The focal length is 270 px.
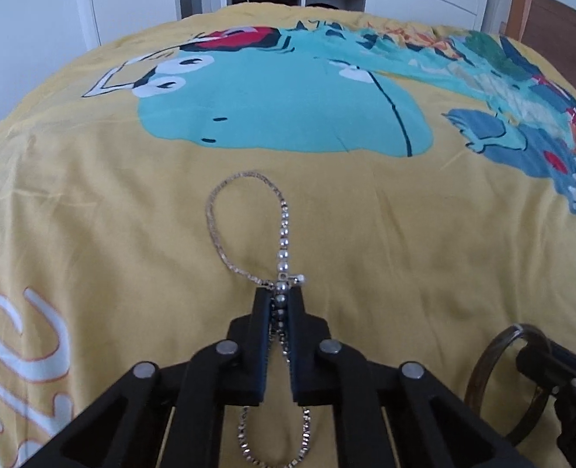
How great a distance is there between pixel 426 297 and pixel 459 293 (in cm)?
2.6

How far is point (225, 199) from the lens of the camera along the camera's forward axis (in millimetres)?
163

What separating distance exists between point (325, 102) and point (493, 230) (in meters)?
0.196

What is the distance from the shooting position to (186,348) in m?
0.113

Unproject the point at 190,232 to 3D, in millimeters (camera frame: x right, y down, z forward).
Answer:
(-56, -1, 149)

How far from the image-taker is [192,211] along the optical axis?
0.516 ft

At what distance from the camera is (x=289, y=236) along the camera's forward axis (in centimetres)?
15.0

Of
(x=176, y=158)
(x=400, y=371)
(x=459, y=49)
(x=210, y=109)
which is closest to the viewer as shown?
(x=400, y=371)

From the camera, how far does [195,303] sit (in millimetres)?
126

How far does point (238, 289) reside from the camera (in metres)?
0.132

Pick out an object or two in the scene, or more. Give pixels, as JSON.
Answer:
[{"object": "beaded necklace", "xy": [282, 237]}]

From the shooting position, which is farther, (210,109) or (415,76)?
(415,76)

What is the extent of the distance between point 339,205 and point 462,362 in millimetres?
121

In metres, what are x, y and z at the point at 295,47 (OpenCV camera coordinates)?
(0.014, -0.296, 0.354)

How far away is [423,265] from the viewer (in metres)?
0.143

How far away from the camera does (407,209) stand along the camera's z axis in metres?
0.165

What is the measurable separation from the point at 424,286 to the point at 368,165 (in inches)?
3.81

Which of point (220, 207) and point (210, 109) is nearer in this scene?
point (220, 207)
